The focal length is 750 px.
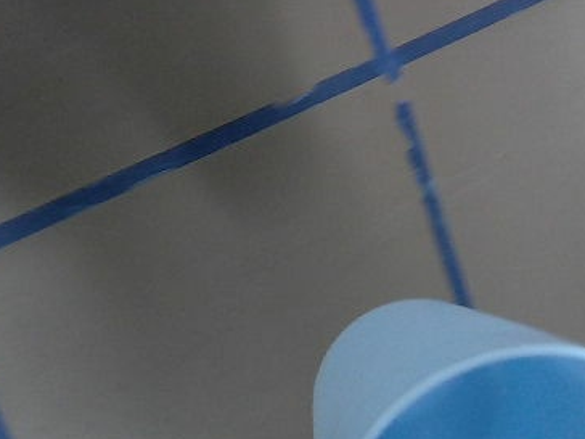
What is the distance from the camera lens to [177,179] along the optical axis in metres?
0.355

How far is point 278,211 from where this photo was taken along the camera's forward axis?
37.5cm

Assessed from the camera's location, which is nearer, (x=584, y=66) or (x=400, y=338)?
(x=400, y=338)

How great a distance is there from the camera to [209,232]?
1.190 ft

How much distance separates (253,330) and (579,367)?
0.223 meters

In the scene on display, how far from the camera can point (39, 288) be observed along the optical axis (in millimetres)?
334

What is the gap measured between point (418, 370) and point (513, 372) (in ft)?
0.237

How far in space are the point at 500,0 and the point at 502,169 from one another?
0.092m

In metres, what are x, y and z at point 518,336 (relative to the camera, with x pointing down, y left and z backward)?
(0.022, -0.043, -0.143)

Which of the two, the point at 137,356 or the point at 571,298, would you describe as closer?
the point at 137,356

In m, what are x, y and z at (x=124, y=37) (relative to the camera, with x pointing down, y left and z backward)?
(-0.083, 0.077, -0.340)

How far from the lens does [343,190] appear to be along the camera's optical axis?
15.27 inches

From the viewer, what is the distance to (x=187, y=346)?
36.3cm

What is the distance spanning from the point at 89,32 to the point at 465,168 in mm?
211

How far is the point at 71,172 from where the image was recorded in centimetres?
33.6

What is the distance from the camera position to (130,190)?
347 millimetres

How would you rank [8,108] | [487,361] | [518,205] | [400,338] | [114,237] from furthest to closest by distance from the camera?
[518,205], [114,237], [8,108], [400,338], [487,361]

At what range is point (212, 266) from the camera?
1.197 feet

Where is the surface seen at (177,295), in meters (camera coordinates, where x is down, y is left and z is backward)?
(0.037, 0.056, -0.359)

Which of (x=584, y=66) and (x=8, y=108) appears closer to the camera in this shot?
(x=8, y=108)

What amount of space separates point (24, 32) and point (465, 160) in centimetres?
23.6

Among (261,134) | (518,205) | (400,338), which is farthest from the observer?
(518,205)

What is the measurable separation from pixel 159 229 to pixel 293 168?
0.074 meters
